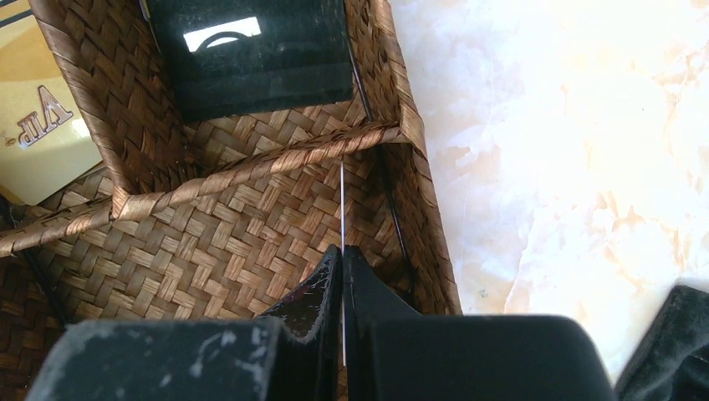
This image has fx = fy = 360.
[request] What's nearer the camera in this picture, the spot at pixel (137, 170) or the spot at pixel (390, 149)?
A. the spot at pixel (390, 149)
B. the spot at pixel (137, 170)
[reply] B
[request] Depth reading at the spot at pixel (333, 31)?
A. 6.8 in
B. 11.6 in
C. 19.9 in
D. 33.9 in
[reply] A
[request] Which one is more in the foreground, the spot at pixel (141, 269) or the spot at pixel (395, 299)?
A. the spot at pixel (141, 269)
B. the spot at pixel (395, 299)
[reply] B
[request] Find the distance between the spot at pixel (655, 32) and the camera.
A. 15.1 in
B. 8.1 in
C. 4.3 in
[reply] B
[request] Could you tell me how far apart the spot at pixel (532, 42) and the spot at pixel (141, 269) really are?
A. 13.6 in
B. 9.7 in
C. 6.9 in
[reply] B
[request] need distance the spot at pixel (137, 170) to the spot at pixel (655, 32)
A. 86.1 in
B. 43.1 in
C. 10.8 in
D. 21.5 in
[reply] C
